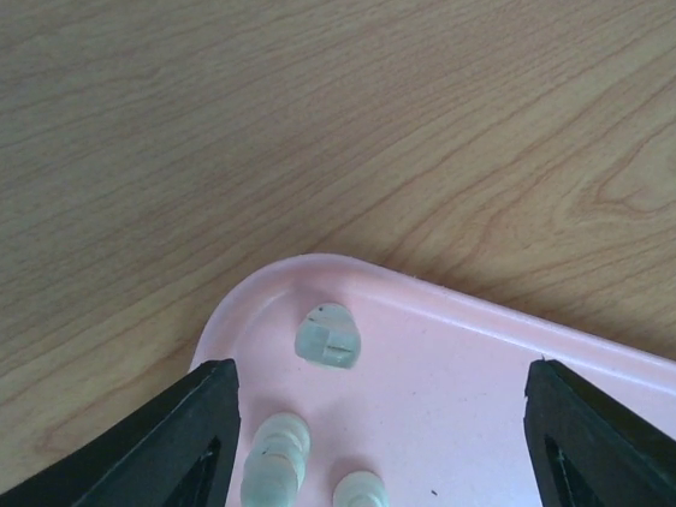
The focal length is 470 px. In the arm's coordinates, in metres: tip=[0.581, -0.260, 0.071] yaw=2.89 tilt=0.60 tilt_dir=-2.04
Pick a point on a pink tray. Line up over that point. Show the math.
Pink tray: at (426, 413)
Going straight down, the gripper lands at: (360, 358)
Gap right in the image: about 0.021 m
Gap up in the image: about -0.016 m
Image right, in the arm's axes = (cos(yaw), sin(yaw)) = (cos(2.89), sin(2.89)) = (-0.969, 0.249)
Image up, in the arm's axes = (-sin(yaw), cos(yaw)) = (-0.249, -0.969)
Move = gap right * image right + gap up * image up = 0.021 * (-0.969, 0.249) + (-0.016) * (-0.249, -0.969) = (-0.016, 0.021) m
Goal = tip + move = (0.581, -0.260) + (-0.016, 0.021) = (0.565, -0.239) m
Distance to move = sqrt((-0.016)^2 + 0.021^2) = 0.026 m
Lined up already (within 0.02 m)? 0.026 >= 0.02, so no
